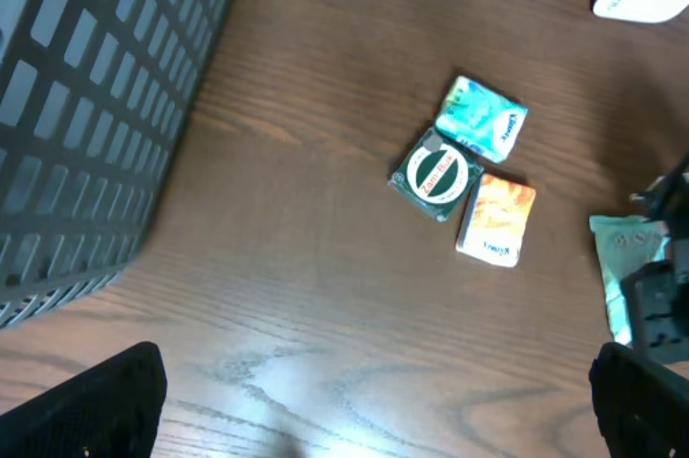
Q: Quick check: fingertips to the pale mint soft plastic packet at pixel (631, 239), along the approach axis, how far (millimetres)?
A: 295
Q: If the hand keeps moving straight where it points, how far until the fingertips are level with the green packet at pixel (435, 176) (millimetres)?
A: 303
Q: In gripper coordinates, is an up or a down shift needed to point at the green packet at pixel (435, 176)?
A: down
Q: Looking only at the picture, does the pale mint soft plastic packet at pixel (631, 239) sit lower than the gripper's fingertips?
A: no
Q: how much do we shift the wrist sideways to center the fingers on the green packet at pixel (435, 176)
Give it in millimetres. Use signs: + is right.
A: 55
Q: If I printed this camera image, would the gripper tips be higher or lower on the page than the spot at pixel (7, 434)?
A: higher
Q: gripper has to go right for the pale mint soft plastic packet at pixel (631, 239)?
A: yes
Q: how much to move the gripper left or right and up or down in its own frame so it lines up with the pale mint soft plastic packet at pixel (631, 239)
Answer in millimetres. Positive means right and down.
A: 244, 134
